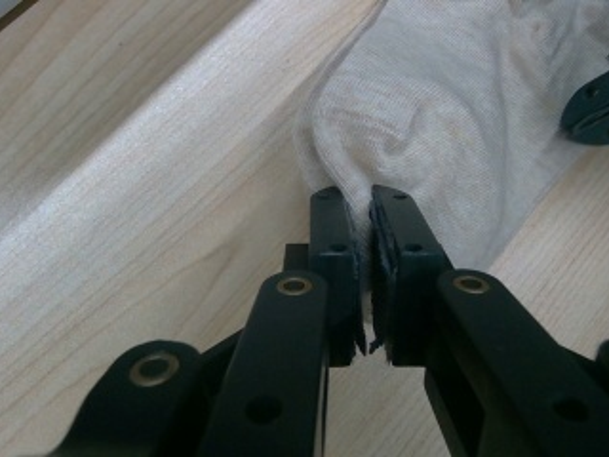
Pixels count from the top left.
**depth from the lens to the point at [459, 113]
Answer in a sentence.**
It's 115 mm away.

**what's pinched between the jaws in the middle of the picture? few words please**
a pale grey piece of fabric

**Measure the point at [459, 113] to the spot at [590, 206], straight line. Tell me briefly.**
Roughly 66 mm.

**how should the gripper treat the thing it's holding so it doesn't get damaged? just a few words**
grip gently, don't yank it

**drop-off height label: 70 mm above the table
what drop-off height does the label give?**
the label gives a drop-off height of 70 mm above the table.

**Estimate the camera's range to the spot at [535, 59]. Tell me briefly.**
Maybe 134 mm.

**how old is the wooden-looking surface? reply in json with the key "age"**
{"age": "can't tell from the photo"}

